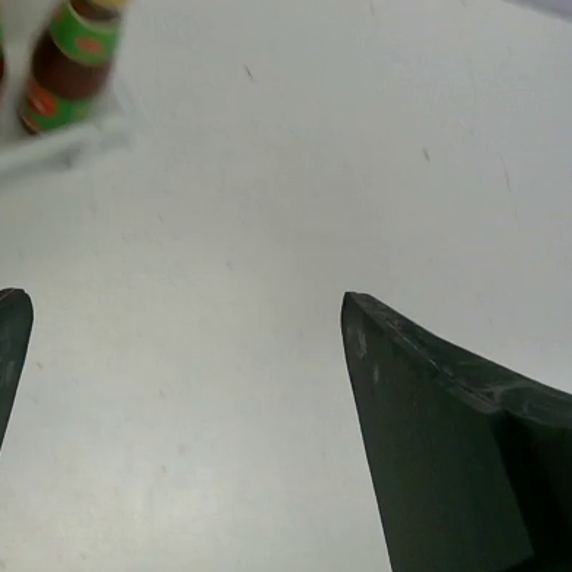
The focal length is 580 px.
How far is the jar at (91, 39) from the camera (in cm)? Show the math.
Actual size ≈ 3.8 cm
Endpoints: (50, 26), (116, 48)
Apparent size = √((116 − 50)² + (48 − 26)²) = 70 px
Depth = focal length × actual size ÷ apparent size = 580 × 3.8 ÷ 70 = 31.5 cm
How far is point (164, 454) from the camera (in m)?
0.432
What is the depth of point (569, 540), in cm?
5.9
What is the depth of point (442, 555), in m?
0.085
